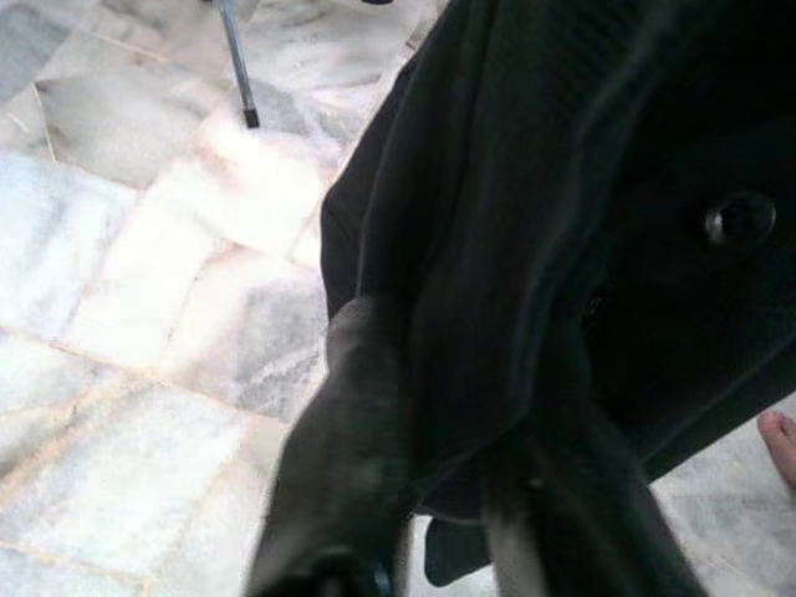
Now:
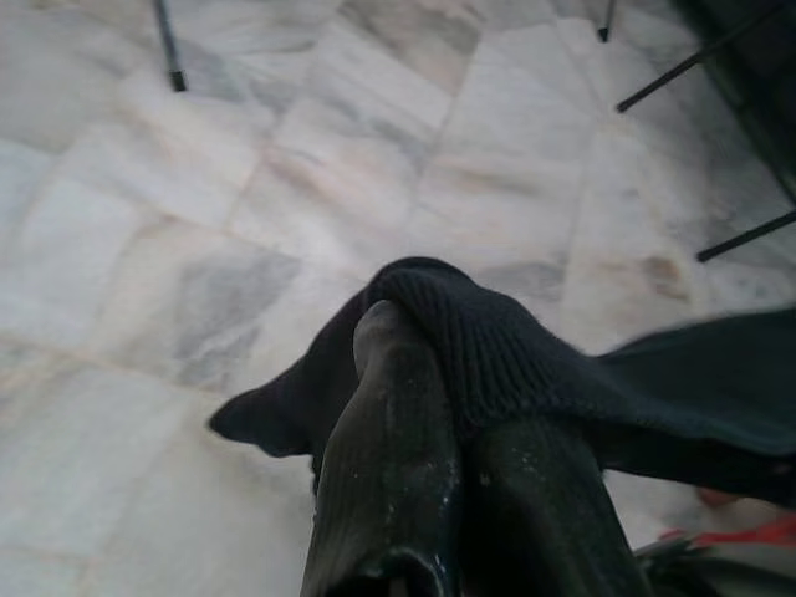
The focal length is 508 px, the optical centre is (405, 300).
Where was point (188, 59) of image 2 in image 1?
[261, 97]
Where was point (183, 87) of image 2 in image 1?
[256, 124]
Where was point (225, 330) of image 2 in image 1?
[285, 354]
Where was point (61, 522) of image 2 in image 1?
[122, 538]
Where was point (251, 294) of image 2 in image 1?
[311, 319]
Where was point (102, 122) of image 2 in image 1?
[183, 159]
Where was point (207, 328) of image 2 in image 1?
[267, 353]
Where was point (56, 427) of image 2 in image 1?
[124, 444]
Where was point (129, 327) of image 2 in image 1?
[195, 350]
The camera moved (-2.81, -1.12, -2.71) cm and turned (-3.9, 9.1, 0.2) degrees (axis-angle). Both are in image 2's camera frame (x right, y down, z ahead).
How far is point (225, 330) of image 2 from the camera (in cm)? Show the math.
Same point in image 1: (285, 354)
Lens distortion: small
Without the rotation = (285, 354) rotated by (3.9, -9.1, -0.2) degrees = (197, 322)
Parallax in x = 197 - 225 = -28 px
Pixels from centre = 197 - 405 = -208 px
Depth = (focal length * move right - pixels from centre * move ahead) / parallax = (508 * (-2.81) - (-208) * (-2.71)) / (-28) = (-1427.48 - 563.68) / (-28) = -1991.16 / (-28) = 71.1 cm
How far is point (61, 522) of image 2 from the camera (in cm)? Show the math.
Same point in image 1: (122, 538)
Lens distortion: small
Without the rotation = (122, 538) rotated by (3.9, -9.1, -0.2) degrees = (17, 521)
Parallax in x = 17 - 61 = -44 px
Pixels from centre = 17 - 405 = -388 px
Depth = (focal length * move right - pixels from centre * move ahead) / parallax = (508 * (-2.81) - (-388) * (-2.71)) / (-44) = (-1427.48 - 1051.48) / (-44) = -2478.96 / (-44) = 56.3 cm
